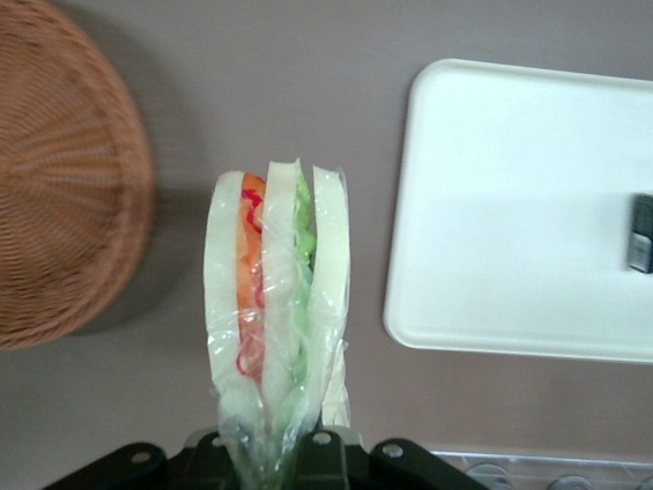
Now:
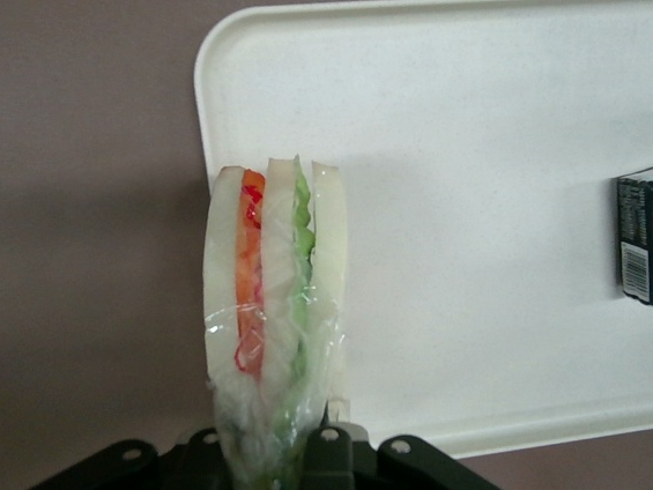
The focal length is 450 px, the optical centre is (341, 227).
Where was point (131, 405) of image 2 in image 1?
hidden
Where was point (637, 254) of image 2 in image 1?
[642, 241]
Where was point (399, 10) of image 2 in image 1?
[528, 75]
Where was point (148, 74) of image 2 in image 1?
[383, 86]
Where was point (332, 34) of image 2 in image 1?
[489, 81]
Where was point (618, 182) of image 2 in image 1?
[639, 196]
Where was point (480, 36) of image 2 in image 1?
[571, 96]
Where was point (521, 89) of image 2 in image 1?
[589, 130]
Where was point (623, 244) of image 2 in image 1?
[634, 234]
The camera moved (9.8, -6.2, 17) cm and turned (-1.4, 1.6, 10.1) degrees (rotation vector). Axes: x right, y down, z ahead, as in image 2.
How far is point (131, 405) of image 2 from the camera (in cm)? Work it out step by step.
Match in image 1: hidden, so can't triangulate
Depth ≈ 26.1 cm
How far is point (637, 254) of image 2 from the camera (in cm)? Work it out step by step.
Match in image 1: (642, 241)
Lens distortion: small
Corrected for the turn = (642, 241) rotated by (1.4, -1.6, -10.1) degrees = (621, 179)
Shift in y = 179 - 254 = -75 px
Pixels from centre = 179 - 227 = -48 px
Depth = (focal length * move down - pixels from centre * move ahead) / shift = (450 * (-6.2) - (-48) * 17) / (-75) = (-2790 - (-816)) / (-75) = -1974 / (-75) = 26.3 cm
